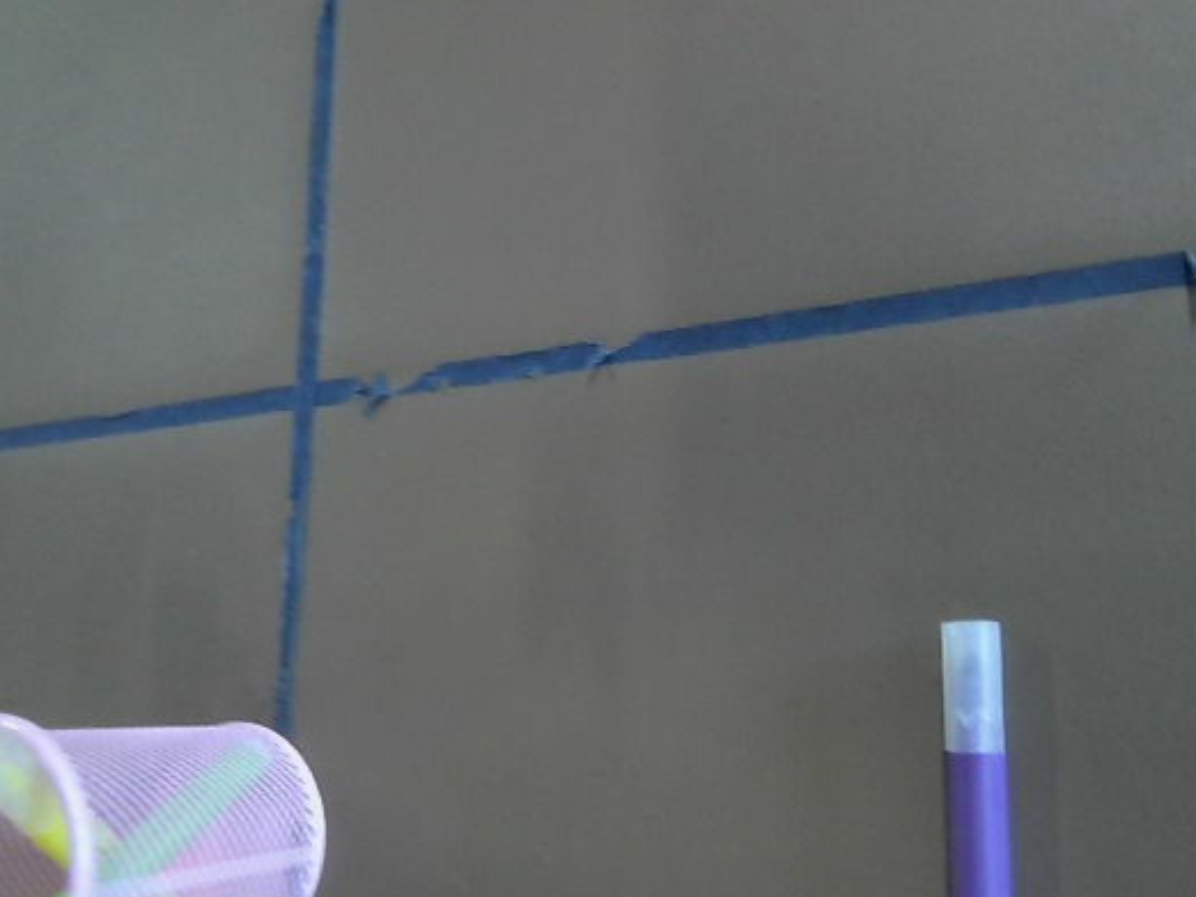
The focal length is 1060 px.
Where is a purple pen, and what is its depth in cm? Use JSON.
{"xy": [979, 788], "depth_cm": 27.8}
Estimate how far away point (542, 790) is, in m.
0.340
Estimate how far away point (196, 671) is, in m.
0.402
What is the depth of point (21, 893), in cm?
33.2
